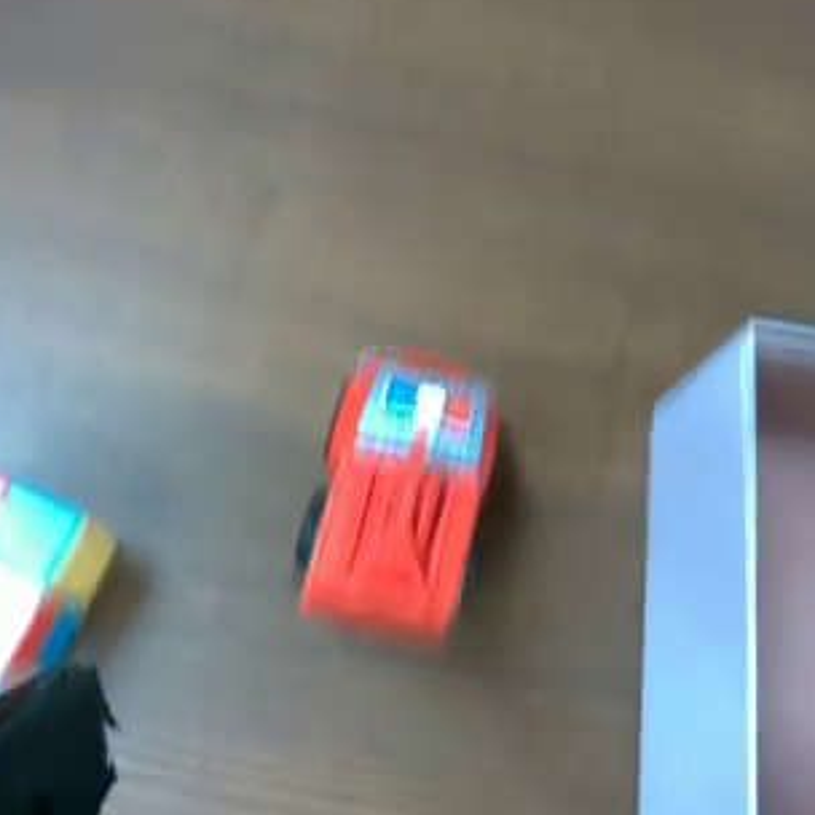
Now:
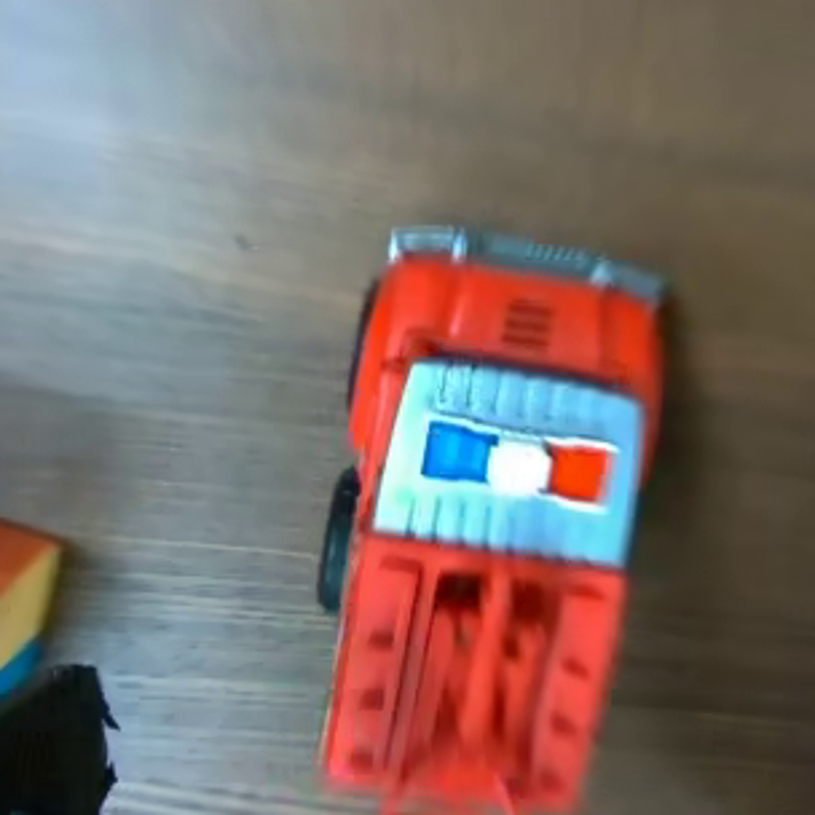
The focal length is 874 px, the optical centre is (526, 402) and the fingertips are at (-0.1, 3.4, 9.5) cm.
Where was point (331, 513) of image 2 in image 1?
[305, 516]
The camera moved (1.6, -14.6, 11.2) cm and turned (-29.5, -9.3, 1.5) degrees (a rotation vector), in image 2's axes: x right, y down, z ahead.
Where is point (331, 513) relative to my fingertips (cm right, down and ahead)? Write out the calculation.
Match in image 1: (305, 516)
Lens distortion: small
With the camera's turn undone = (305, 516) rotated by (29.5, 9.3, -1.5) degrees = (442, 54)
Disparity in y = 54 - 513 = -459 px
Pixels from centre = 54 - 402 = -348 px
Depth = (focal length * move down - pixels from centre * move ahead) / disparity = (874 * (-14.6) - (-348) * 11.2) / (-459) = (-12760.4 - (-3897.6)) / (-459) = -8862.8 / (-459) = 19.3 cm
Right of the camera = (x - centre x) * depth / focal length = (331 - 526) * 19.3 / 874 = -4.3 cm
Down from the camera = (y - centre y) * depth / focal length = (513 - 402) * 19.3 / 874 = 2.5 cm
Offset = (right, down, depth) - fingertips = (-4.3, 2.5, 19.3) - (-0.1, 3.4, 9.5) = (-4.2, -0.9, 9.8) cm
Would the fingertips close on that exact spot? no
